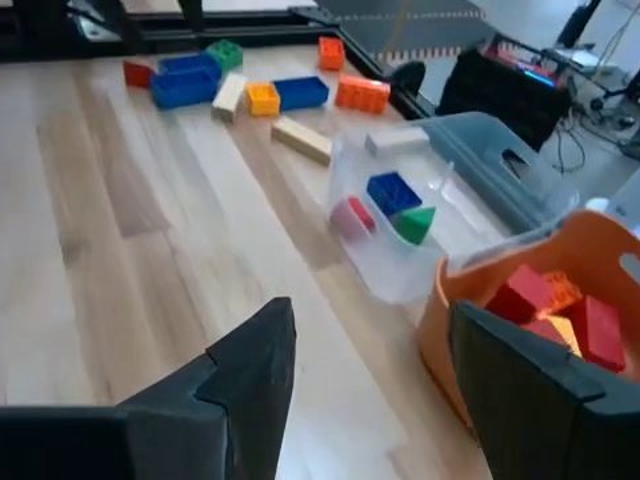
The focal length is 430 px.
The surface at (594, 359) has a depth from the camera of 317 mm.
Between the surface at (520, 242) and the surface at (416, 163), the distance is 175 mm.
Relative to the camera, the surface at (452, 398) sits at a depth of 299 mm.
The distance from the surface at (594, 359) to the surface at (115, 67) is 571 mm.
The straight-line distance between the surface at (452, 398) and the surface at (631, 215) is 2037 mm.
